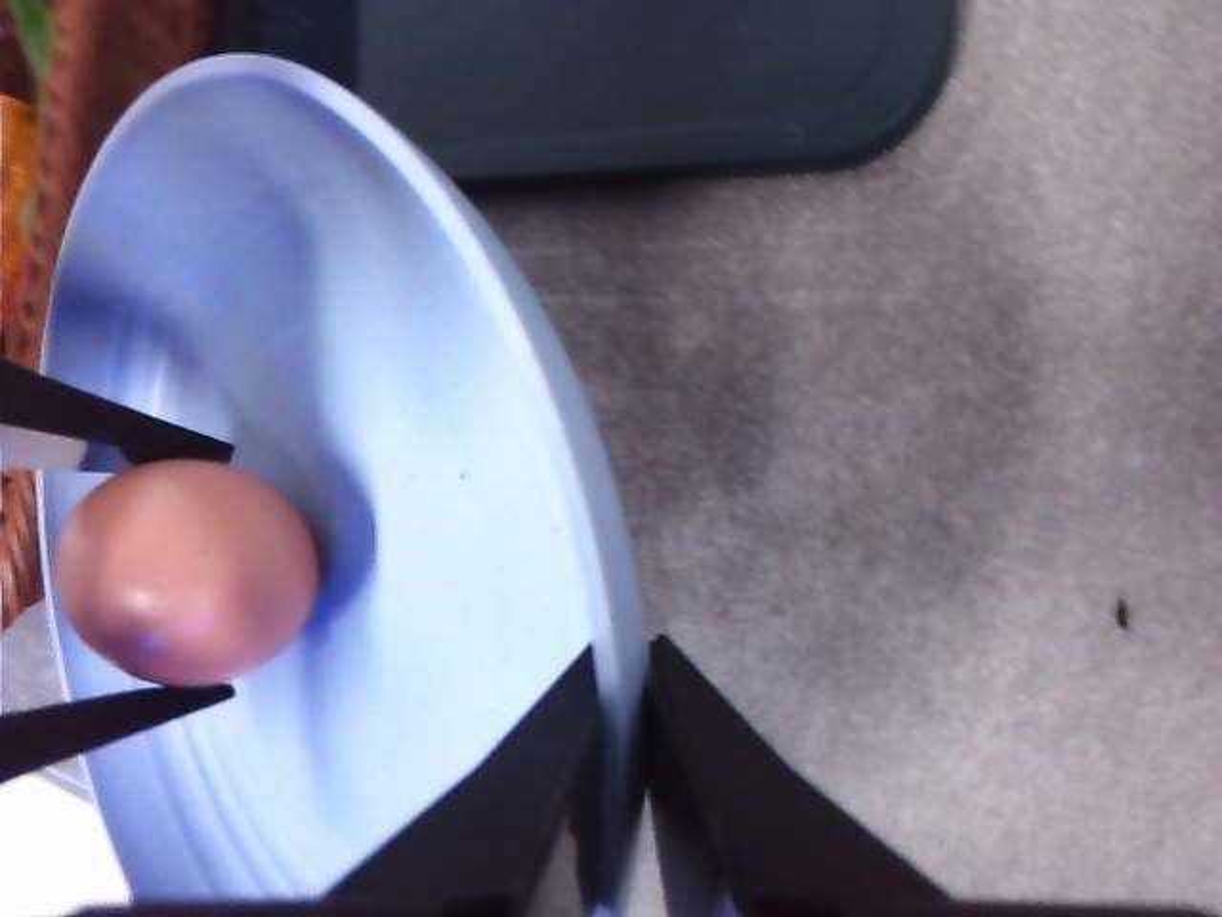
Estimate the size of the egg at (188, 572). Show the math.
Physical span ≈ 4.7 cm
Opposite edges: (82, 501), (288, 639)
Span in pixels = √((288 - 82)² + (639 - 501)²) = 248 px
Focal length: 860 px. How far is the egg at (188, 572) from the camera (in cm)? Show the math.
Distance = focal length · physical span / span in pixels = 860 · 4.7 / 248 = 16.3 cm
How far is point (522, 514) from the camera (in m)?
0.137
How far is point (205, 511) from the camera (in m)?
0.167
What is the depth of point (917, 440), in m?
0.188
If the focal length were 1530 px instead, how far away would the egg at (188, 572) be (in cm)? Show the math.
Distance = focal length · physical span / span in pixels = 1530 · 4.7 / 248 = 29.0 cm
